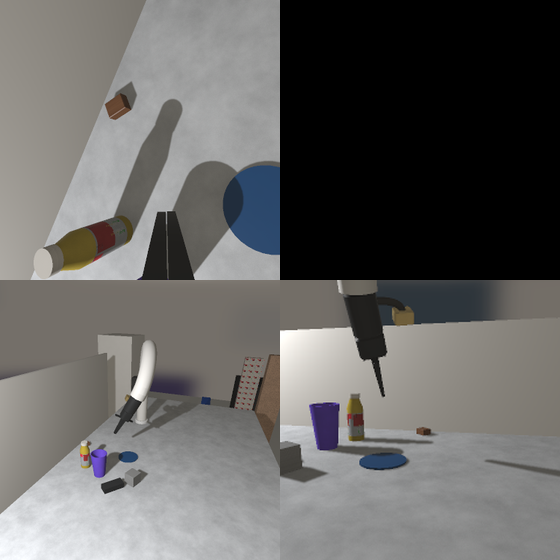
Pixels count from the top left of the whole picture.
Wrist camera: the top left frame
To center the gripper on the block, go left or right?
left
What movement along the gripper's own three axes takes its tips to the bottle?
left by 95 mm, down by 73 mm, forward by 78 mm
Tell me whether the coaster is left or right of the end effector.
right
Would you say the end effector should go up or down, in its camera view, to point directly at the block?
up
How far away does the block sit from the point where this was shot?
344 mm
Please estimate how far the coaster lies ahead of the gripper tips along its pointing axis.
81 mm
